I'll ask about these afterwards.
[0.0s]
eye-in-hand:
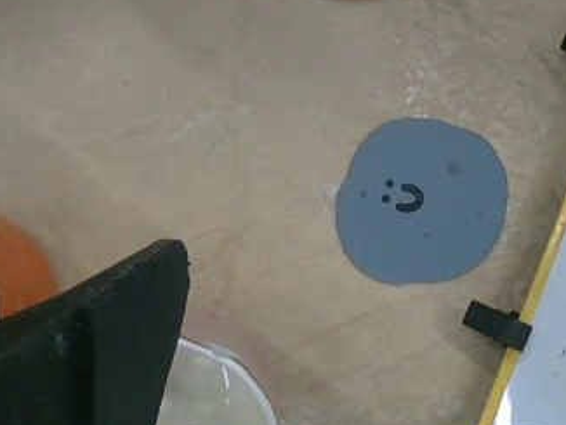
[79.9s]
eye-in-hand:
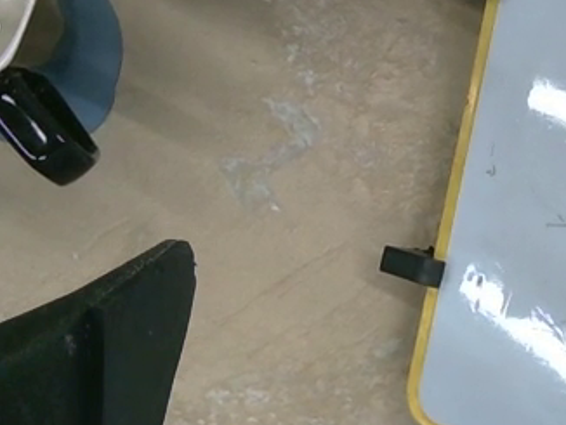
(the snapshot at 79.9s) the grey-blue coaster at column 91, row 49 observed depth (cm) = 33
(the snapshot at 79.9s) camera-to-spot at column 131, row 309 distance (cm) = 12
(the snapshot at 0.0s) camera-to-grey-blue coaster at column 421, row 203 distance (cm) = 33
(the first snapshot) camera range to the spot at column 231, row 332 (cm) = 33
